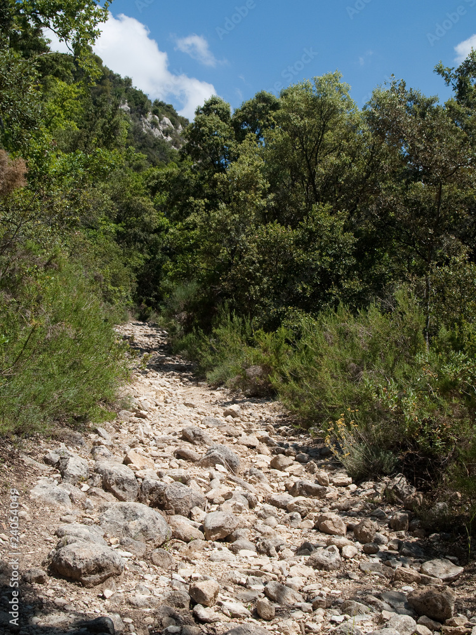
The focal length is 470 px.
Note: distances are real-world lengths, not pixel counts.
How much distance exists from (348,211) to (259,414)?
6.66 m

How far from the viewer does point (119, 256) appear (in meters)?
19.0

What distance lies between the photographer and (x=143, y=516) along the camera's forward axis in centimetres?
339

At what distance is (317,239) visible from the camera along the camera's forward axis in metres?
10.7

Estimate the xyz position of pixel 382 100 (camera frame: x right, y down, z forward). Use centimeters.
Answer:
(281, -421, 906)

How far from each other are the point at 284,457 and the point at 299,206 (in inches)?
342

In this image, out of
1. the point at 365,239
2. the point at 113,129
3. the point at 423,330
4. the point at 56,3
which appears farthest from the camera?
the point at 113,129

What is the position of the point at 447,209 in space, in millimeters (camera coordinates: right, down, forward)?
(3759, -1933, 8383)

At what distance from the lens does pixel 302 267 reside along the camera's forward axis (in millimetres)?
10625

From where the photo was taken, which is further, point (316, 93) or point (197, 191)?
point (197, 191)

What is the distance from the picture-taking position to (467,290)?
5.84 m

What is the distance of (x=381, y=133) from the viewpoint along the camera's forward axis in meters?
9.14

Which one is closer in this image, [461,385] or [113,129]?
[461,385]

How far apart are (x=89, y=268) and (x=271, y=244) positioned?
14.1ft

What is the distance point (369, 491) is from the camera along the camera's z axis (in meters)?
4.51

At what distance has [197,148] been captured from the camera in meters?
18.3

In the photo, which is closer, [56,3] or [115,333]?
[115,333]

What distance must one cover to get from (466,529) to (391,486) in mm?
1158

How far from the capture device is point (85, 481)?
394 cm

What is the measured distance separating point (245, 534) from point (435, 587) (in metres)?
1.42

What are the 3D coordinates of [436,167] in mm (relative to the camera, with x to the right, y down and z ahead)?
(2928, -2209, 6863)

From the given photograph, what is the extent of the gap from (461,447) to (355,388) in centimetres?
188

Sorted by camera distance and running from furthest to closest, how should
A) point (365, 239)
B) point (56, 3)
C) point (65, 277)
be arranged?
1. point (365, 239)
2. point (56, 3)
3. point (65, 277)
